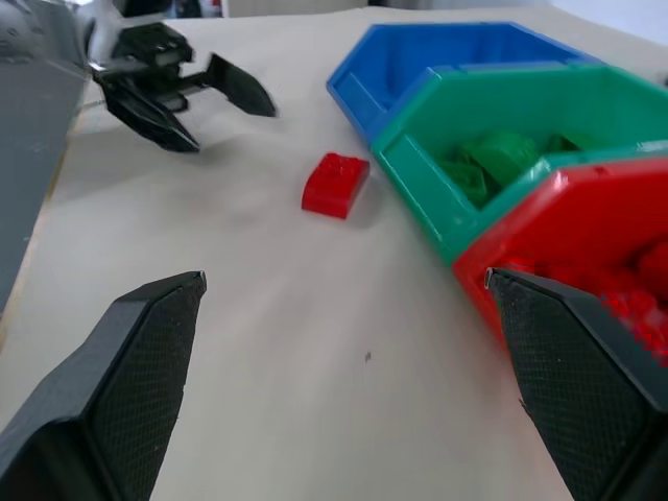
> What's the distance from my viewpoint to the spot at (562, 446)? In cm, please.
About 7.2 centimeters.
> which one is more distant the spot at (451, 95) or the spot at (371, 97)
The more distant is the spot at (371, 97).
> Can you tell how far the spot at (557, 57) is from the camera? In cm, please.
The spot at (557, 57) sits about 33.5 centimeters away.
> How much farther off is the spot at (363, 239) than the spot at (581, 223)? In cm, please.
Approximately 7.4 centimeters.
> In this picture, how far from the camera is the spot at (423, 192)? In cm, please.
Estimated at 24.5 centimeters.
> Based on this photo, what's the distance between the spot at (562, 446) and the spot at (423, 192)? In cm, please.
approx 18.7 centimeters
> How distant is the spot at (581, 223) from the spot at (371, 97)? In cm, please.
About 18.6 centimeters apart.
